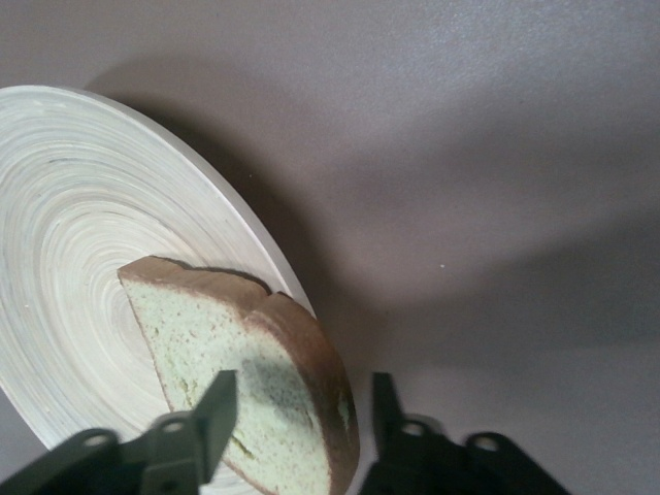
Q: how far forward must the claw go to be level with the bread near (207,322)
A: ~0.5 in.
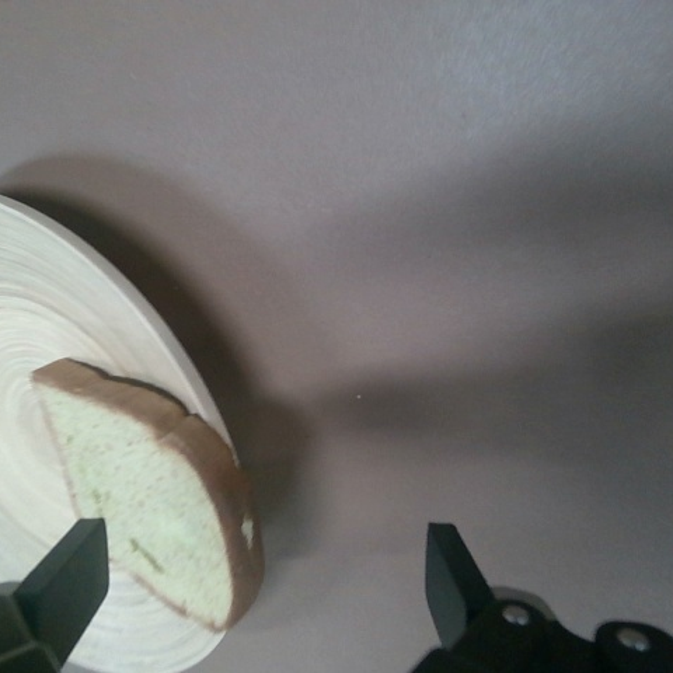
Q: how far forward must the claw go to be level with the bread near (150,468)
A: ~3.2 in.
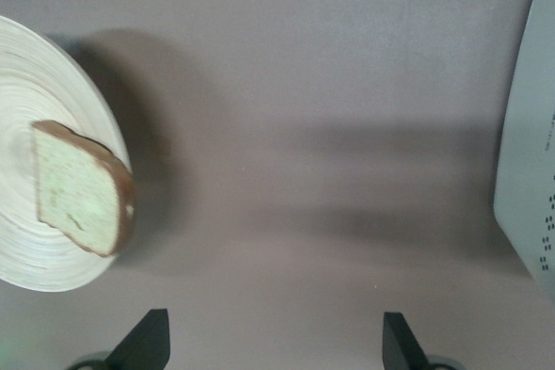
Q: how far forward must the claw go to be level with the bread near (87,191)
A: ~8.0 in.
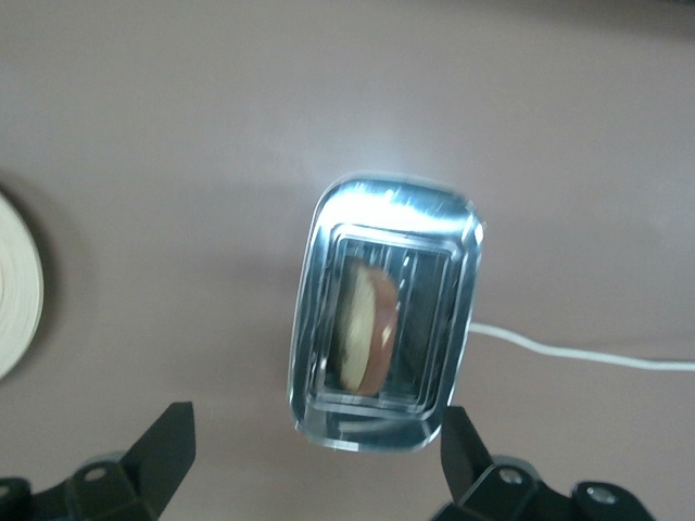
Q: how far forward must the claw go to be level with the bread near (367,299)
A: ~7.0 in.
